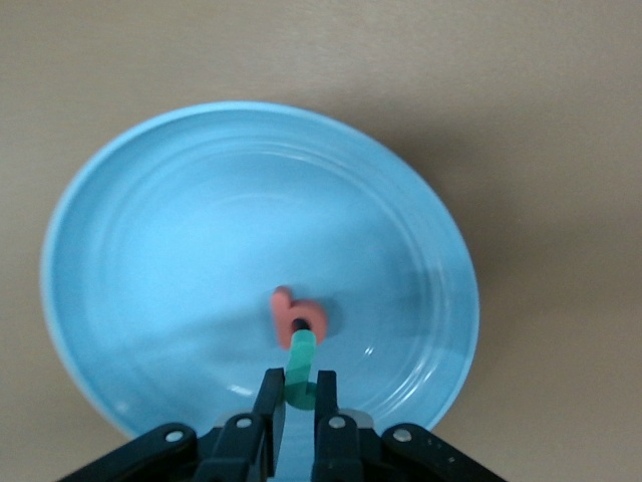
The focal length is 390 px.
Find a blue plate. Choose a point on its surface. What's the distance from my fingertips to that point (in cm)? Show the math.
Where the fingertips would meet: pixel (299, 392), depth ~ 16.4 cm
Blue plate: pixel (219, 203), depth ~ 17.7 cm
Forward = object depth - fingertip depth = 17.7 - 16.4 = 1.3 cm
Right of the fingertips ~ -3.7 cm
Down from the fingertips ~ -8.1 cm
Straight-line distance = sqrt(forward**2 + right**2 + down**2) = sqrt(1.3**2 + (-3.7)**2 + (-8.1)**2) = 9.0 cm
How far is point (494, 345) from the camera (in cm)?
20.3
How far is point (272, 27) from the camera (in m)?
0.16
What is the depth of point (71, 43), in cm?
16.3
